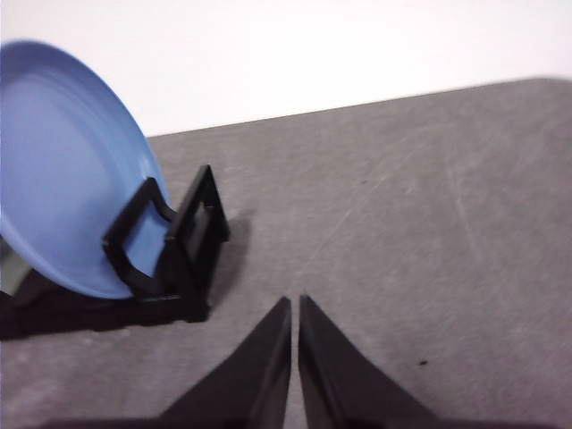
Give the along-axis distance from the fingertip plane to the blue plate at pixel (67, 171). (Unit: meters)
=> 0.203
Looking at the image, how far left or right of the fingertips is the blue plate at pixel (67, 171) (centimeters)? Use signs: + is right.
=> -17.7
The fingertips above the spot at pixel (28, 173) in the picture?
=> no
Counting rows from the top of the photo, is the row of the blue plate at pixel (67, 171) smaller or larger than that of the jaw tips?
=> smaller
